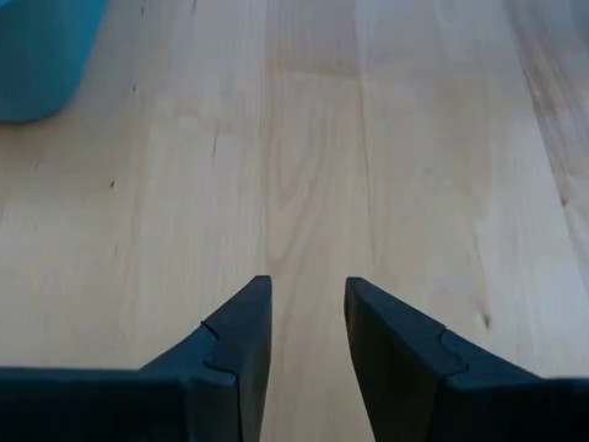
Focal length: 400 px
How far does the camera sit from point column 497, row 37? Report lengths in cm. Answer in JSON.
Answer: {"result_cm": 23.0}
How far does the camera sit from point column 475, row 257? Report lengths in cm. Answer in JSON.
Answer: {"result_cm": 17.2}
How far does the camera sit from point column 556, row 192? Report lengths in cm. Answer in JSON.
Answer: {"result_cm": 19.6}
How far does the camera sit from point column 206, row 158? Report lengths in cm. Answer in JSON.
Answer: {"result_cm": 16.0}
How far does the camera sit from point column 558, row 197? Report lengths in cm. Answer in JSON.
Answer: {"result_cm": 19.5}
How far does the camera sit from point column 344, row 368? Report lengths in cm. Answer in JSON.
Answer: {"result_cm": 14.1}
